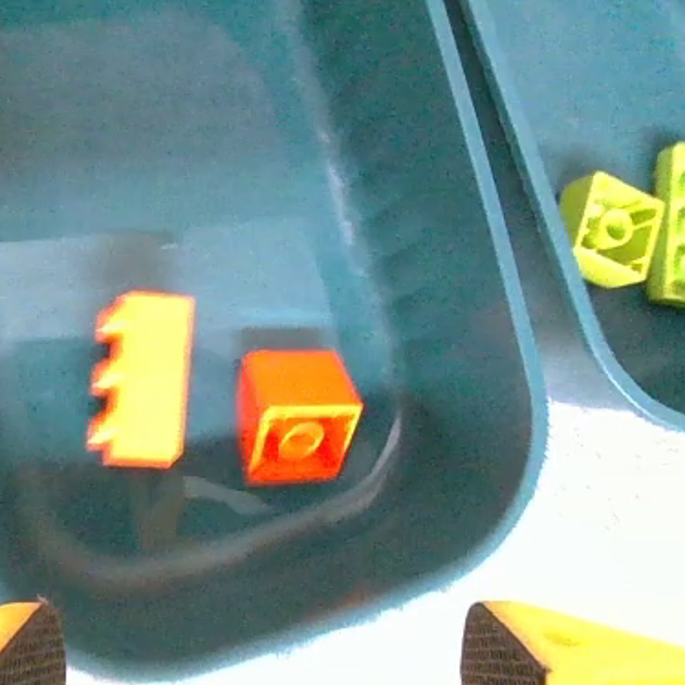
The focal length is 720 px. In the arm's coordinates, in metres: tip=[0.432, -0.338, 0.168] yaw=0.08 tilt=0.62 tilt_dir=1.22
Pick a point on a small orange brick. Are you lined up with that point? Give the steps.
Small orange brick: at (301, 405)
Going straight down, the gripper lands at: (134, 526)
Gap right in the picture: about 0.047 m
Gap up in the picture: about 0.037 m
Picture right, in the arm's axes = (cos(yaw), sin(yaw)) = (cos(0.08), sin(0.08)) = (0.997, 0.080)
Picture up, in the arm's axes = (-sin(yaw), cos(yaw)) = (-0.080, 0.997)
Move = gap right * picture right + gap up * picture up = 0.047 * (0.997, 0.080) + 0.037 * (-0.080, 0.997) = (0.044, 0.041) m
Goal = tip + move = (0.432, -0.338) + (0.044, 0.041) = (0.476, -0.297) m
Distance to move = sqrt(0.044^2 + 0.041^2) = 0.060 m
Lined up (within 0.02 m)? 0.060 >= 0.02, so no
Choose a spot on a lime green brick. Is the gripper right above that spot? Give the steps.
Lime green brick: at (610, 217)
Going straight down, the gripper lands at: (134, 526)
Gap right in the picture: about 0.175 m
Gap up in the picture: about 0.109 m
Picture right, in the arm's axes = (cos(yaw), sin(yaw)) = (cos(0.08), sin(0.08)) = (0.997, 0.080)
Picture up, in the arm's axes = (-sin(yaw), cos(yaw)) = (-0.080, 0.997)
Move = gap right * picture right + gap up * picture up = 0.175 * (0.997, 0.080) + 0.109 * (-0.080, 0.997) = (0.166, 0.123) m
Goal = tip + move = (0.432, -0.338) + (0.166, 0.123) = (0.598, -0.215) m
Distance to move = sqrt(0.166^2 + 0.123^2) = 0.207 m
Lined up (within 0.02 m)? 0.207 >= 0.02, so no
